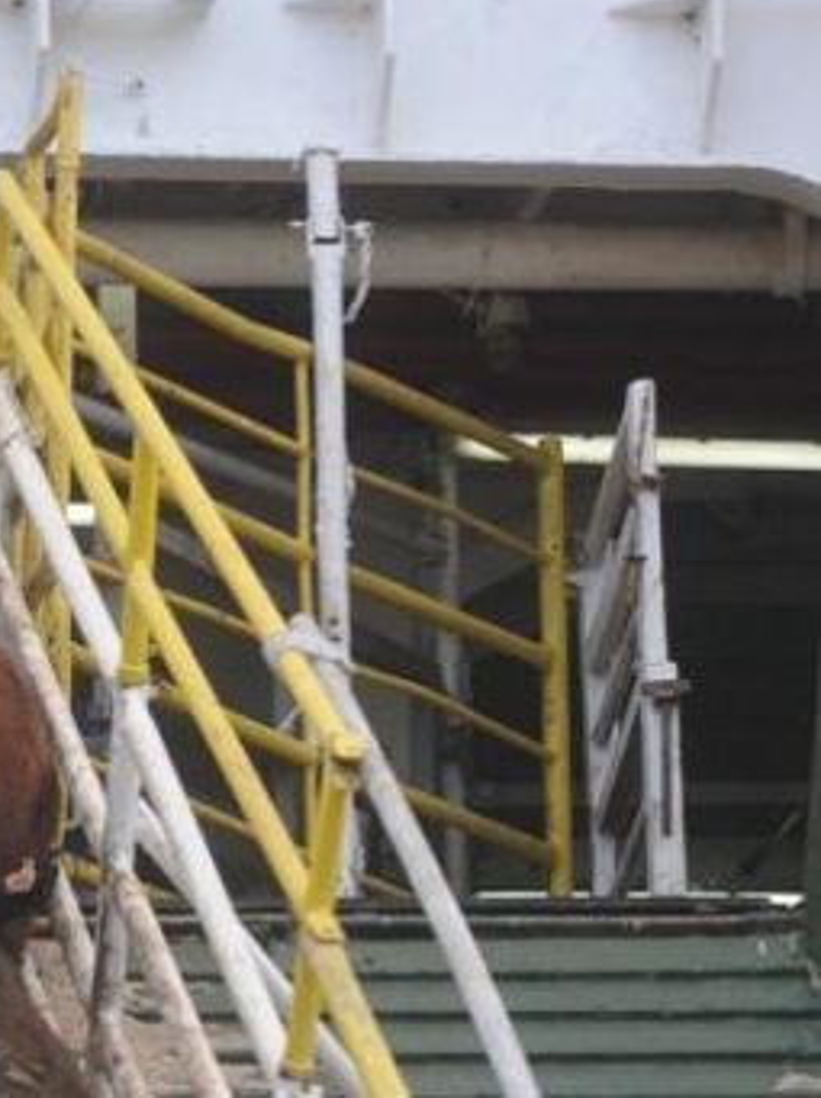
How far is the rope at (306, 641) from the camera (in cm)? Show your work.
Endpoints: (261, 647), (350, 655)
Real size: about 15.6 cm
Size in pixels = sqrt((350 - 261)^2 + (655 - 647)^2) = 89 px
Focal length: about 8820 px
Distance from the camera = focal length * real size / size in pixels = 8820 * 15.6 / 89 = 1546.0 cm
